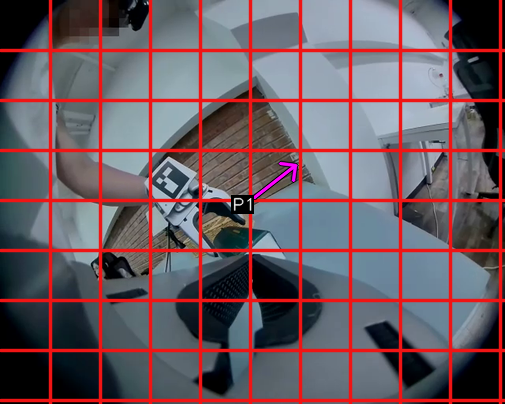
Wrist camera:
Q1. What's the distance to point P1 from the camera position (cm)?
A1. 72.8 centimeters

